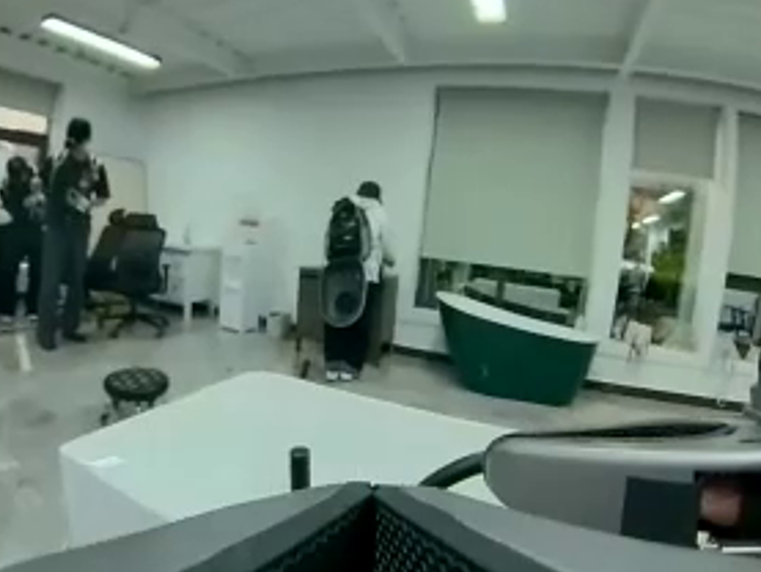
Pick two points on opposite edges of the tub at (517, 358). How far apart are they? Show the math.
Real span ≈ 105.6 cm
Edge pixels: (445, 336), (582, 377)
Span in pixels = √((582 − 445)² + (377 − 336)²) = 143 px
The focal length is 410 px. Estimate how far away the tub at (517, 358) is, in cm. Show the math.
Depth = focal length × real span ÷ span in pixels = 410 × 105.6 ÷ 143 = 302.8 cm
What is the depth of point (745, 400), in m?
2.791
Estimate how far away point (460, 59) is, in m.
3.362
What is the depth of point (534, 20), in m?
2.834
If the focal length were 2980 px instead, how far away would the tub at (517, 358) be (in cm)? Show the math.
Depth = focal length × real span ÷ span in pixels = 2980 × 105.6 ÷ 143 = 2200.6 cm
